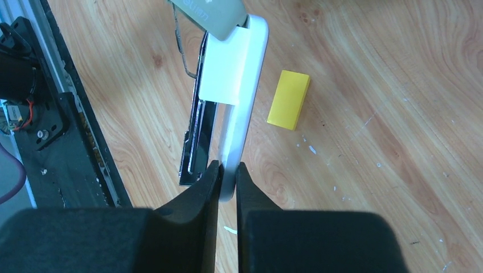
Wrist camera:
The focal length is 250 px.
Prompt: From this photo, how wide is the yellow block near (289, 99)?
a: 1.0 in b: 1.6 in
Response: a

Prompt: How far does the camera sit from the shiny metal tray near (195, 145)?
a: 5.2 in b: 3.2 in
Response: a

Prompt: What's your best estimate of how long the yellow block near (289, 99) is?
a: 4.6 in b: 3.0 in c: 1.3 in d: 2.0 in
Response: d

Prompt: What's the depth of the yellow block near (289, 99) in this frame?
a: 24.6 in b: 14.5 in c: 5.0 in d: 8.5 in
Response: d

